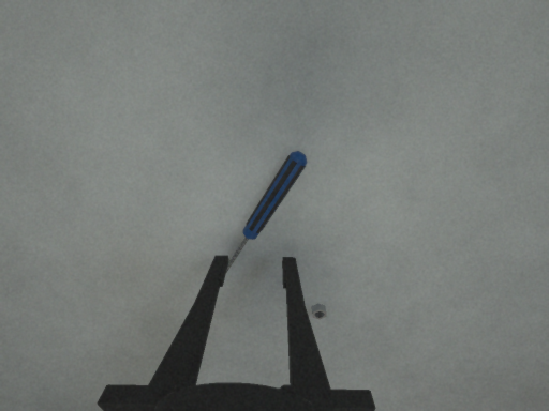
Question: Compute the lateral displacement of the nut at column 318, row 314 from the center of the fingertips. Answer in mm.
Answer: right by 56 millimetres

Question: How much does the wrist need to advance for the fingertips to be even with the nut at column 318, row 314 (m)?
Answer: 0.016 metres

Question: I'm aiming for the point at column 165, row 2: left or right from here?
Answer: left

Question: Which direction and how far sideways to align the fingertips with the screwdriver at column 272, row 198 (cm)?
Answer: right by 1.2 centimetres

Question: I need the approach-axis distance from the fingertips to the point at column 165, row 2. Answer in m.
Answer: 0.033 metres

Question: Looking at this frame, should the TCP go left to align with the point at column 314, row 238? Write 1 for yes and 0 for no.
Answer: 0

